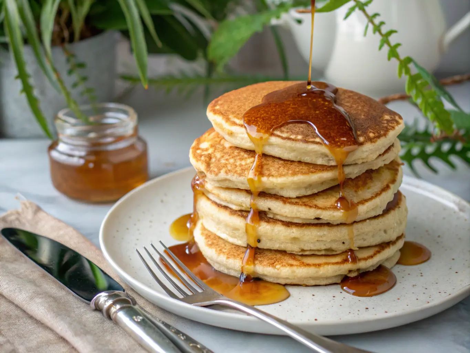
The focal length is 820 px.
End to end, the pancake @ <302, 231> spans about 10.0 centimetres.
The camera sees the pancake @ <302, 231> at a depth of 40.7 centimetres.
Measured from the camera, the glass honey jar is 52.4 centimetres away.
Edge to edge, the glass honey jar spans 6.9 centimetres.
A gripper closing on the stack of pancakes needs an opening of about 10.5 centimetres.
